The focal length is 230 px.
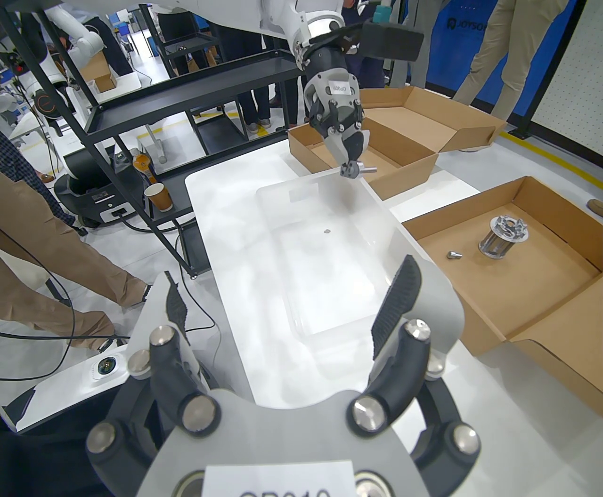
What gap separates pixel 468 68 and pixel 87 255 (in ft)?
9.055

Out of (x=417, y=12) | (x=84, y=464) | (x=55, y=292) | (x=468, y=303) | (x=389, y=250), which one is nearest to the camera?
(x=468, y=303)

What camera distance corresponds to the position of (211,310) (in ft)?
3.603

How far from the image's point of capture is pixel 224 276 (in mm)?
418

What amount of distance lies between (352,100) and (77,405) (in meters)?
0.929

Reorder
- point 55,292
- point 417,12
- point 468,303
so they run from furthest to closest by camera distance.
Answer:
point 417,12 → point 55,292 → point 468,303

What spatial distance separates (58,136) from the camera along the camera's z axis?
126.6 centimetres

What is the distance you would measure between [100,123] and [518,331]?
1164 mm

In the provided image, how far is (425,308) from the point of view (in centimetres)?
8.0

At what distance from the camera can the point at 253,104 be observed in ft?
6.570

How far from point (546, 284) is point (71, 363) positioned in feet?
5.424

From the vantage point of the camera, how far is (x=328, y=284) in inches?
15.13

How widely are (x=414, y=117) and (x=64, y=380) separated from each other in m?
1.265

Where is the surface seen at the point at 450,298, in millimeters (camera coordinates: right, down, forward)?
(56, 20, 81)

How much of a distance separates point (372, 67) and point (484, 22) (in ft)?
3.815

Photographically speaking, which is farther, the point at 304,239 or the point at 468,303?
the point at 304,239

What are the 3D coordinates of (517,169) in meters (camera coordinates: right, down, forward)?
(1.505, -0.520, 1.453)

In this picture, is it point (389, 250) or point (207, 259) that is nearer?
point (389, 250)

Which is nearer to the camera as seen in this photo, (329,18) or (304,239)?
(329,18)

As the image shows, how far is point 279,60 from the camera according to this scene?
0.859m

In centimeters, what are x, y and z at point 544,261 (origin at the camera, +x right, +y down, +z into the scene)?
(42.9, 2.9, 36.5)

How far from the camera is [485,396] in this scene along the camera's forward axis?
0.267m

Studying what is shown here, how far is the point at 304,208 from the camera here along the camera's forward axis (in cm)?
48.7
